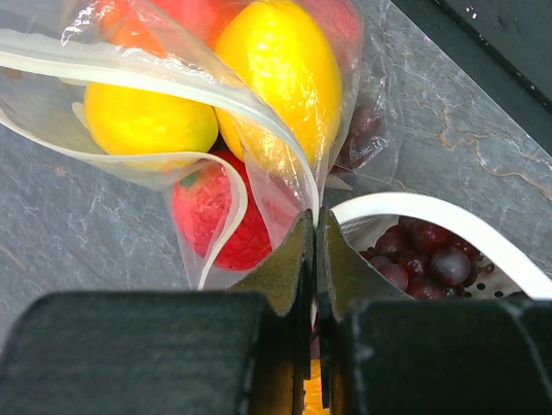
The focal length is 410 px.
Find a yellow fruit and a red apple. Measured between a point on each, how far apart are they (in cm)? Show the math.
Yellow fruit: pixel (129, 120), depth: about 16.8 cm
Red apple: pixel (203, 196), depth: about 20.0 cm
Difference across the image: about 4.0 cm
Depth difference = 20.0 - 16.8 = 3.2 cm
Total distance = sqrt(difference across the image^2 + depth difference^2) = sqrt(4.0^2 + 3.2^2) = 5.1 cm
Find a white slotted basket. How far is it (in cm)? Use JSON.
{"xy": [364, 216], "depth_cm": 21.6}
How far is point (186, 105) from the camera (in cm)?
17.2
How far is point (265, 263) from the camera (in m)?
0.095
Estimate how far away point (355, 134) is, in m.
0.290
